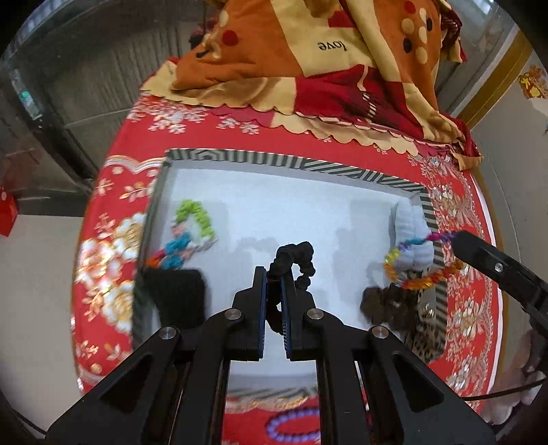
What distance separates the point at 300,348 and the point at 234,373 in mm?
143

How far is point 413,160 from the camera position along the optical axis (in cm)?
30.3

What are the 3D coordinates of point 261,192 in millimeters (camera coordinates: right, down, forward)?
(-11, -34, 229)

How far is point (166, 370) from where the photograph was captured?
1.90 inches

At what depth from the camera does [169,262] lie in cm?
17.7

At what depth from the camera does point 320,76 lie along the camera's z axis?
294mm

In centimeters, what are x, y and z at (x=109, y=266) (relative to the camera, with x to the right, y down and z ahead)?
(-17.4, 4.6, 17.4)

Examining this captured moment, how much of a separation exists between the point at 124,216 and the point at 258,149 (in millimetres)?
182

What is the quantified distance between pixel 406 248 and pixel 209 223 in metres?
0.21

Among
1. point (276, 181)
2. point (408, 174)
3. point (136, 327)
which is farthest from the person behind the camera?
point (408, 174)

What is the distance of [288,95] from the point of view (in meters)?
0.27

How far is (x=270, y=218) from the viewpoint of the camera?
8.66 inches

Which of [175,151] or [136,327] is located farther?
[175,151]

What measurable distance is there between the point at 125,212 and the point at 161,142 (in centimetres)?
10.6

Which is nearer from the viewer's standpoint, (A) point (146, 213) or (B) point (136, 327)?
(B) point (136, 327)

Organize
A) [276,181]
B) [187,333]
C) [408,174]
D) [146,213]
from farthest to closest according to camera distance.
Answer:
[408,174]
[276,181]
[146,213]
[187,333]

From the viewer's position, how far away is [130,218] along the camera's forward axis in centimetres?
20.0

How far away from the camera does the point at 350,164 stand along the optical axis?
269 millimetres

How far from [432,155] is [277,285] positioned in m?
0.42

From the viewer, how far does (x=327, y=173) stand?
230 mm

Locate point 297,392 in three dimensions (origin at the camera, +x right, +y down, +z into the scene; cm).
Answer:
(2.2, 14.4, 13.8)

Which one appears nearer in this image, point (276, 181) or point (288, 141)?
point (276, 181)

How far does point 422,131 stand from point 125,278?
21.03 inches
